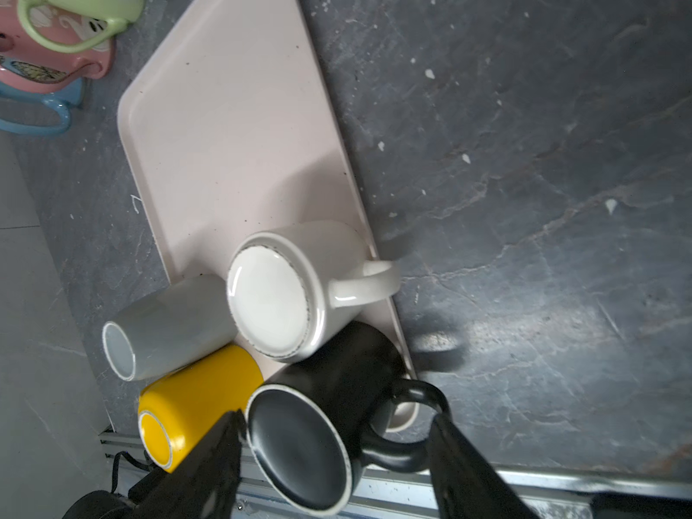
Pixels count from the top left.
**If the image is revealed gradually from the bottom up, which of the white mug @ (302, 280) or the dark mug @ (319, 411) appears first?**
the dark mug

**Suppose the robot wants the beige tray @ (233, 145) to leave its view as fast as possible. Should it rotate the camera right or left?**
right

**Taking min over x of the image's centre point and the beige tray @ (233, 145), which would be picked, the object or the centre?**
the object

